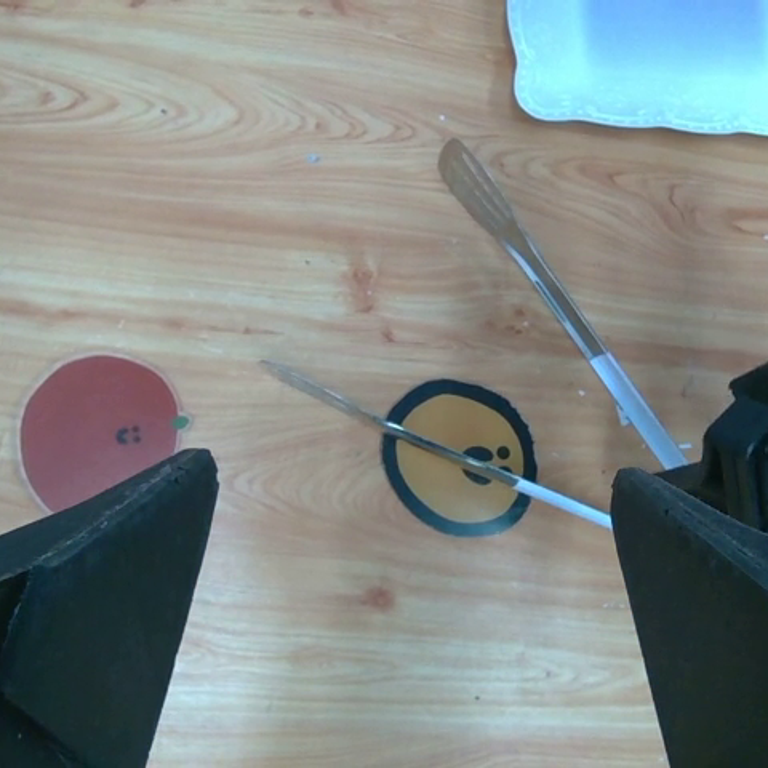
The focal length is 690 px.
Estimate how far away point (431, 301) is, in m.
0.395
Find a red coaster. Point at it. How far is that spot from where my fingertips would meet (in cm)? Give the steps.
Where the fingertips would meet: pixel (412, 477), depth ≈ 14.9 cm
Red coaster: pixel (98, 428), depth ≈ 35.4 cm
Ahead = object depth - fingertip depth = 35.4 - 14.9 = 20.5 cm
Right of the fingertips ≈ -16.2 cm
Down from the fingertips ≈ 0.1 cm
Straight-line distance = √(ahead² + right² + down²) = √(20.5² + (-16.2)² + 0.1²) = 26.1 cm
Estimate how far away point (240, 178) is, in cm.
38.8
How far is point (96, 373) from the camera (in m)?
0.358
